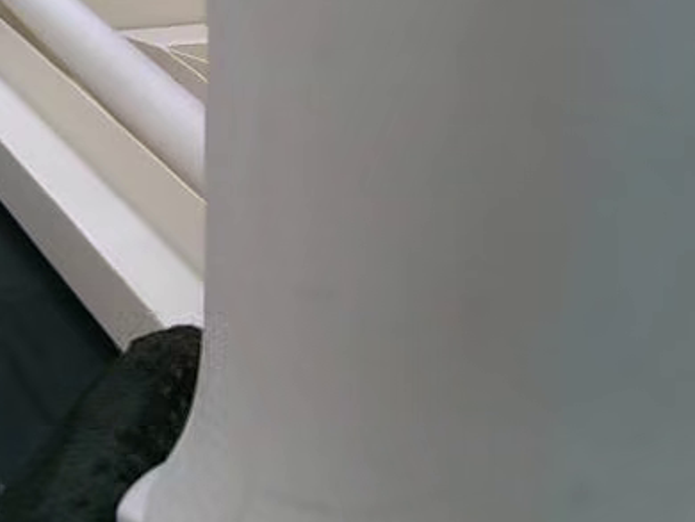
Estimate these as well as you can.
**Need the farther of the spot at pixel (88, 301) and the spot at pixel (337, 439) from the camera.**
The spot at pixel (88, 301).

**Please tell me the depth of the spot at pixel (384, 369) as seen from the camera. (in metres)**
About 0.061m.

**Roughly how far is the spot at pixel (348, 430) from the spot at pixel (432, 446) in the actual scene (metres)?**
About 0.007m.

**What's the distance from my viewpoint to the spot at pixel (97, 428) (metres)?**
About 0.069m.

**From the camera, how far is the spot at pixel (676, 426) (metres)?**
About 0.063m.

